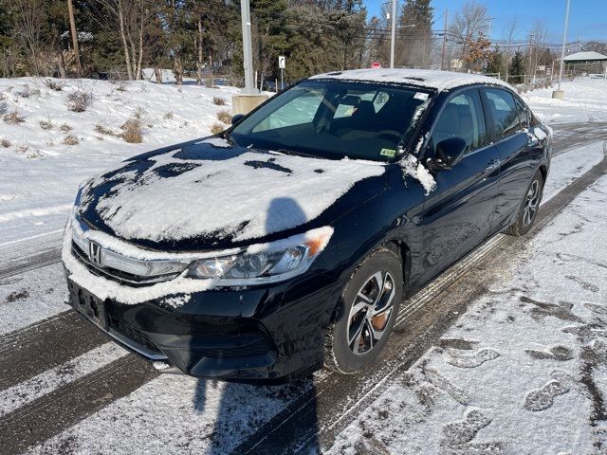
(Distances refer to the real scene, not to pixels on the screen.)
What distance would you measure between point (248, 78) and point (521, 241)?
8954 millimetres

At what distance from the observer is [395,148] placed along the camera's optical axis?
3.08 m

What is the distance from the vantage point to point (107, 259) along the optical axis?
2.28 metres

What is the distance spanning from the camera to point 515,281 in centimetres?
390

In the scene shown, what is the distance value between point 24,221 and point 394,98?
4207 mm

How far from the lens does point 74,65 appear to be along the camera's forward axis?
2384cm

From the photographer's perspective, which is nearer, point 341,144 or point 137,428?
point 137,428

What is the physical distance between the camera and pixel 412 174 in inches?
115

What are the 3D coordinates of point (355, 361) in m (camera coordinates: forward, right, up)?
(2.59, 0.29, -0.74)

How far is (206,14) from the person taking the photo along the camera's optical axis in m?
32.6

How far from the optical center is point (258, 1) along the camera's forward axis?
34.1 metres

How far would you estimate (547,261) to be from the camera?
14.1 feet

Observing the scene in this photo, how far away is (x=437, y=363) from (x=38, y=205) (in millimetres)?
5023

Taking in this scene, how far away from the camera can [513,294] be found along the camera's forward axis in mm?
3658

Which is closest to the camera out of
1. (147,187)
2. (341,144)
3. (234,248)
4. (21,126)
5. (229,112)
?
(234,248)

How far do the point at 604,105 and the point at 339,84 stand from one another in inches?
1240

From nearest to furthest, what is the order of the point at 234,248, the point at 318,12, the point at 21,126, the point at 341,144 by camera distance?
the point at 234,248, the point at 341,144, the point at 21,126, the point at 318,12

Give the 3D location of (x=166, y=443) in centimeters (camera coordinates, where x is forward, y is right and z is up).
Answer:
(215, -63, -99)

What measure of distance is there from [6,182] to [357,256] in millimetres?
6079

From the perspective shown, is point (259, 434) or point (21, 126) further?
point (21, 126)

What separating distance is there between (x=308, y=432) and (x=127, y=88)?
14.4 metres

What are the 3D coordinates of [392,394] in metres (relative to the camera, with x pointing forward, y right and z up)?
(2.50, 0.47, -0.89)

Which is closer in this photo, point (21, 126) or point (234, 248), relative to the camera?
point (234, 248)
